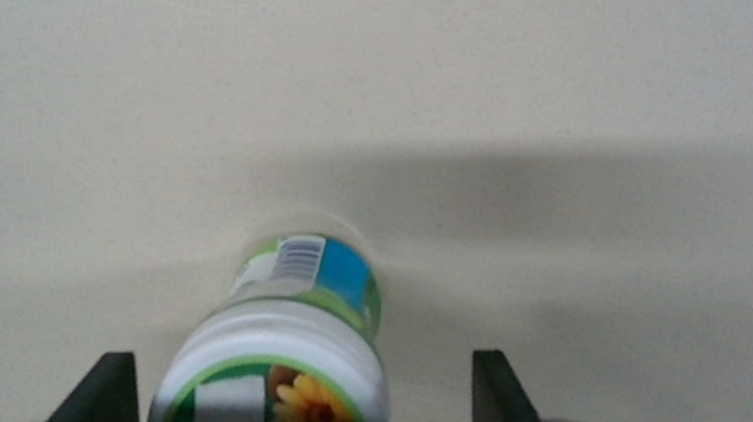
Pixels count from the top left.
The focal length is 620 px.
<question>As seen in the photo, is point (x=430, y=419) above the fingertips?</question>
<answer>No.</answer>
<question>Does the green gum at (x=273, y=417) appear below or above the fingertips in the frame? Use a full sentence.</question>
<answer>The green gum at (x=273, y=417) appears below the fingertips in the frame.</answer>
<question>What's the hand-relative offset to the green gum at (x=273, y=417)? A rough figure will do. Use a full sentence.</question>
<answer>The move that takes the tool tip to the green gum at (x=273, y=417), in its own frame, is 1 cm left, 0 cm down and 2 cm back.</answer>
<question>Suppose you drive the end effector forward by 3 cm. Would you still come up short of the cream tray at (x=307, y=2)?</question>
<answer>Yes</answer>
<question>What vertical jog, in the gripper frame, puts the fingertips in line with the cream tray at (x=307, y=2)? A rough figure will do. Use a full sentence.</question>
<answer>In the end effector frame, the vertical misalignment between the approach axis and the cream tray at (x=307, y=2) is 9 cm up.</answer>
